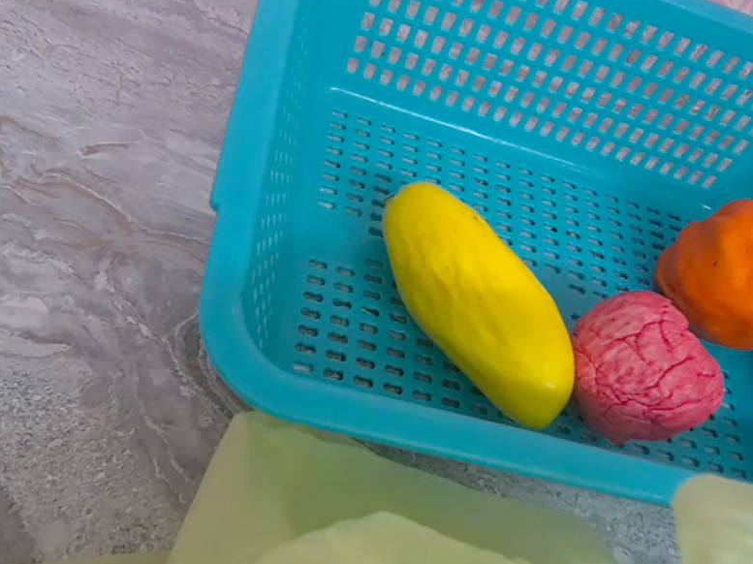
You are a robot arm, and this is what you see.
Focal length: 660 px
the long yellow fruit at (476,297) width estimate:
53mm.
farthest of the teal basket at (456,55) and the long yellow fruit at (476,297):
The teal basket.
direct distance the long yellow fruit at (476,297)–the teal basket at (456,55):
154mm.
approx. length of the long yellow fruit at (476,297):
120mm.
